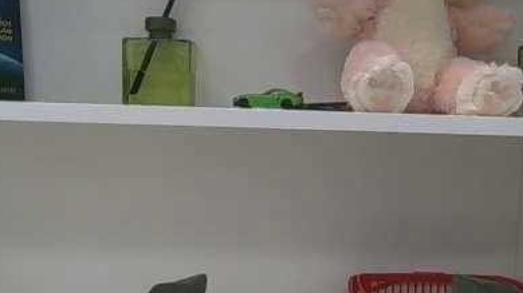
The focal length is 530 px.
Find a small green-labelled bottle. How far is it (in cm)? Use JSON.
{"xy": [160, 59], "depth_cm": 69.1}
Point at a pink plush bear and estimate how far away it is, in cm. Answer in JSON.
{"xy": [413, 15], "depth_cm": 62.0}
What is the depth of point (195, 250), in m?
0.757
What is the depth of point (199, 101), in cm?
73.8
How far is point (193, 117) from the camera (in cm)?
49.5
